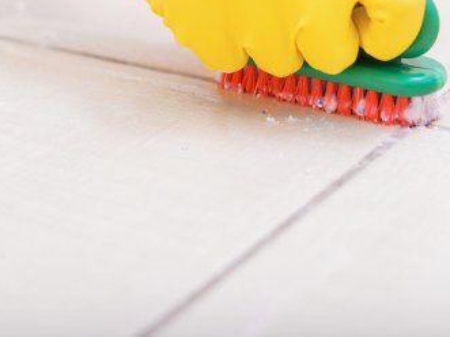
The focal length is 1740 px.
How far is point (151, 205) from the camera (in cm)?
91.6
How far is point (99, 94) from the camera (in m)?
1.039
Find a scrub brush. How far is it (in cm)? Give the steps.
Location: (360, 83)
Edge pixels: (225, 89), (445, 78)
Apparent size = √((445 − 225)² + (89 − 78)²) = 220 px
Physical size ≈ 12.5 cm
Distance = focal length × physical size ÷ apparent size = 1740 × 12.5 ÷ 220 = 98.9 cm
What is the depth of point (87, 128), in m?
0.995
